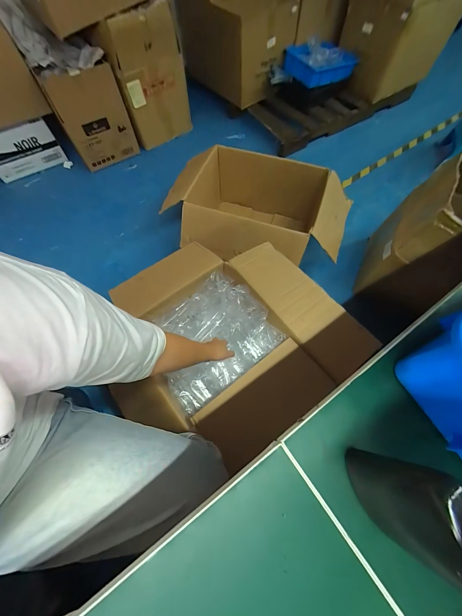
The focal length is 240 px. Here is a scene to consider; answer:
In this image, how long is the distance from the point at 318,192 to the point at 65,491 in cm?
125.6

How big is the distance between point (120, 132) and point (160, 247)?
2.308 feet

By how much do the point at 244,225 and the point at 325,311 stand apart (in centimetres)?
42.8

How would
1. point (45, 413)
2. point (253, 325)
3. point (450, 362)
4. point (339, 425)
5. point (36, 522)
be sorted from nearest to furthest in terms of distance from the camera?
point (450, 362) → point (339, 425) → point (36, 522) → point (45, 413) → point (253, 325)

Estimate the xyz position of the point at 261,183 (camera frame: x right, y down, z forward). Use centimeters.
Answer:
(14.4, -59.4, 114.2)

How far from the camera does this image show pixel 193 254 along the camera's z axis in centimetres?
82.6

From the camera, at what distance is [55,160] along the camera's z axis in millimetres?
1451

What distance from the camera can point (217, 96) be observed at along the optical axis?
1672 millimetres

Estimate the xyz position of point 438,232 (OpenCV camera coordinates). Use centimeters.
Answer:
(59.7, -21.7, 68.4)

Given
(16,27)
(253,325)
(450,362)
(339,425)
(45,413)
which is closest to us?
(450,362)

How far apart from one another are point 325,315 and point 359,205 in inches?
38.50

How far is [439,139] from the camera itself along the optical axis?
1.52 metres

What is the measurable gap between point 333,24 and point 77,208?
1904 mm

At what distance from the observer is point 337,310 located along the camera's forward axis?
724 millimetres

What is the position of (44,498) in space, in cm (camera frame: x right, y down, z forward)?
(-24.3, 24.8, 31.1)

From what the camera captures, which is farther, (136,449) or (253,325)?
(253,325)

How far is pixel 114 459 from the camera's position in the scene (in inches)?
13.88

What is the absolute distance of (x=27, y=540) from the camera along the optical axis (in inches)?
12.12

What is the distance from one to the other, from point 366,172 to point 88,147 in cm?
160.3

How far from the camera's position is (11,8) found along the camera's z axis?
1099 mm

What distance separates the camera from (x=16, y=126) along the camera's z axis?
1260 mm

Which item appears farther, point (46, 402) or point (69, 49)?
point (69, 49)

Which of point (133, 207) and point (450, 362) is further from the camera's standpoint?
point (133, 207)
